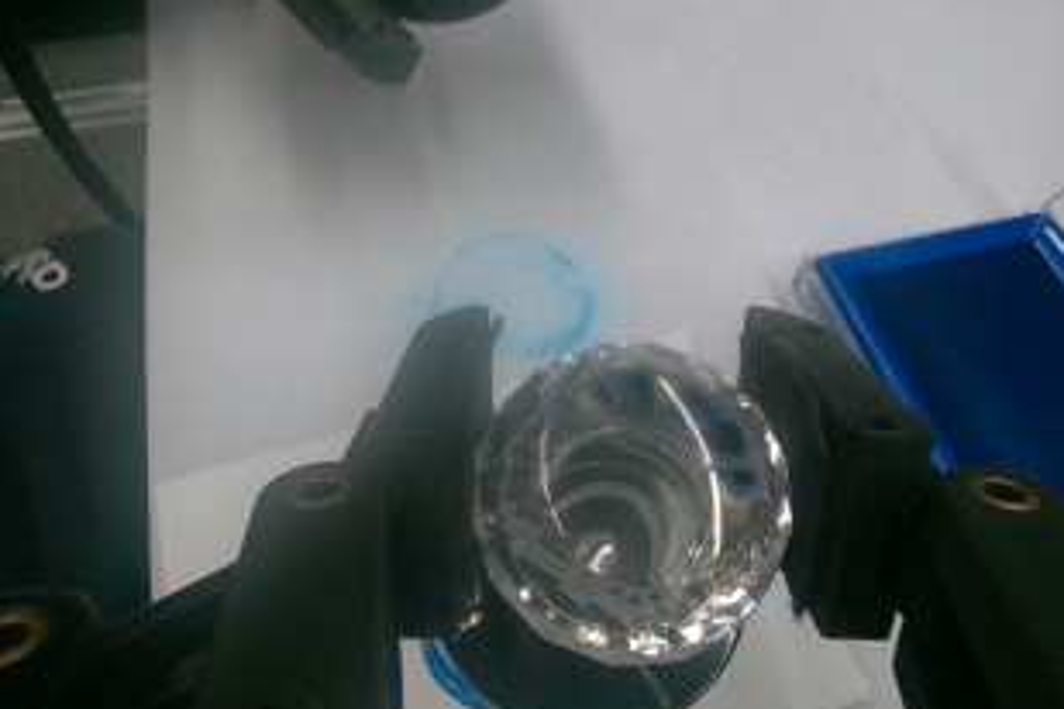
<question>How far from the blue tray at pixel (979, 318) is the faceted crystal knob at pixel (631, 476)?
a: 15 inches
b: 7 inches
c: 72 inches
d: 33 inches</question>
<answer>b</answer>
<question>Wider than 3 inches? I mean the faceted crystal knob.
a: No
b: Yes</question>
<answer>a</answer>
